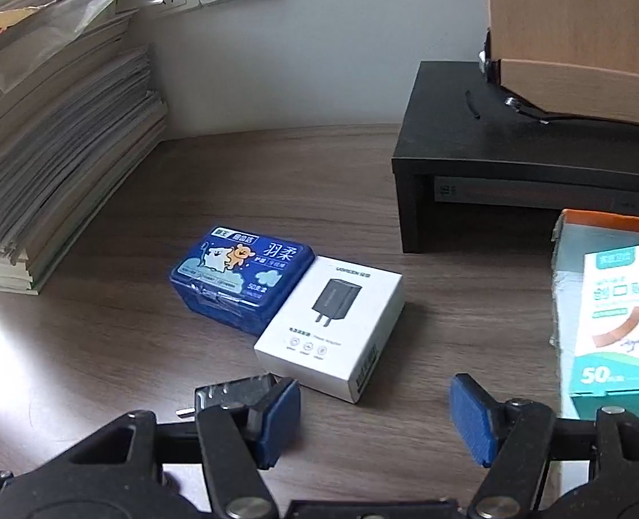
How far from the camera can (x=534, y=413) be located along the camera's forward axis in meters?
0.08

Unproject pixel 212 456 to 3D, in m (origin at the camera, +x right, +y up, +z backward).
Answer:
(-0.021, -0.036, -0.072)

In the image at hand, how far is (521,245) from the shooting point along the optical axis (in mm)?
272

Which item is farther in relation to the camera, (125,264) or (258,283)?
(125,264)

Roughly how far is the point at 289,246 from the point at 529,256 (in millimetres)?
160

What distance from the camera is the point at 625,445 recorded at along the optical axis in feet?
0.22

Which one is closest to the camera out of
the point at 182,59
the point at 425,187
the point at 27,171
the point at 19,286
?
the point at 425,187

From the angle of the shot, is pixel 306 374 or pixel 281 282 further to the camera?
pixel 281 282

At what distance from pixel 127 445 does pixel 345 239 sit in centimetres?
24.9

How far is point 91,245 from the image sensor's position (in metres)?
0.39

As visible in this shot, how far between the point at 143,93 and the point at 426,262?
419 mm

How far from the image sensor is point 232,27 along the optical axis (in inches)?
16.62

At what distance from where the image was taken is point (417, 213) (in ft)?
0.88

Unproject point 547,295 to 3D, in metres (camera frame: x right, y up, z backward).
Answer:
(0.141, -0.022, -0.237)

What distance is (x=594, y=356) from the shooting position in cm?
16.5

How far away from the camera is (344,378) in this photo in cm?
20.0

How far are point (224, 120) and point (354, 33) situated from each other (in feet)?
0.67

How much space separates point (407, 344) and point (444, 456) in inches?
2.78

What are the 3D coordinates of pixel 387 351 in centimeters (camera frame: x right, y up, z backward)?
(3.8, -5.2, -23.6)

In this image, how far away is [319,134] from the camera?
1.475 feet

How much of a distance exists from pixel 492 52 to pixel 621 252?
15.5cm

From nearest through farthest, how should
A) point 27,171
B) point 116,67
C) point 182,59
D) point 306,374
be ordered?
point 306,374 → point 27,171 → point 116,67 → point 182,59

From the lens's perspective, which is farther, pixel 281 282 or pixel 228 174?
pixel 228 174
